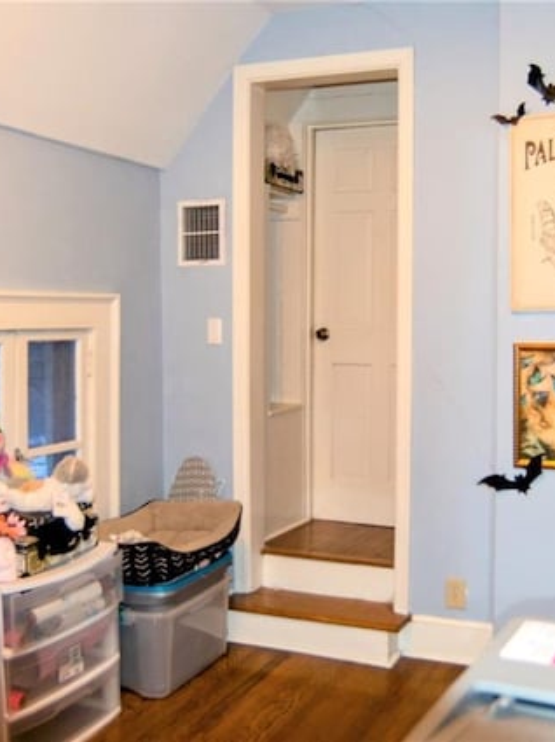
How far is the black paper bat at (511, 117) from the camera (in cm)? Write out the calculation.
Endpoints: (491, 119), (525, 104)
Actual span ≈ 12.6 cm
Span in pixels = sqrt((525 - 491)^2 + (119 - 104)^2) = 37 px
Focal length ≈ 910 px
Depth = focal length * actual span / span in pixels = 910 * 12.6 / 37 = 309.9 cm
